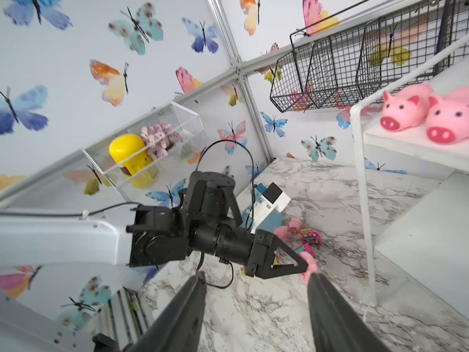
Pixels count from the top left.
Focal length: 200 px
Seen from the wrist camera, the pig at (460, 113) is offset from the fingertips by 139 millimetres to the right.
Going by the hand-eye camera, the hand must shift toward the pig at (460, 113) up.
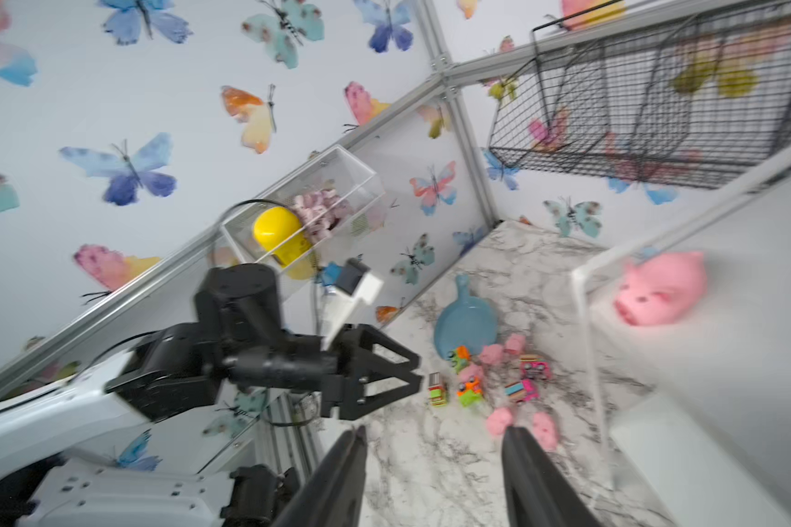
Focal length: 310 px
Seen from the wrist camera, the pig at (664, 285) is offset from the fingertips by 125 millimetres to the right.
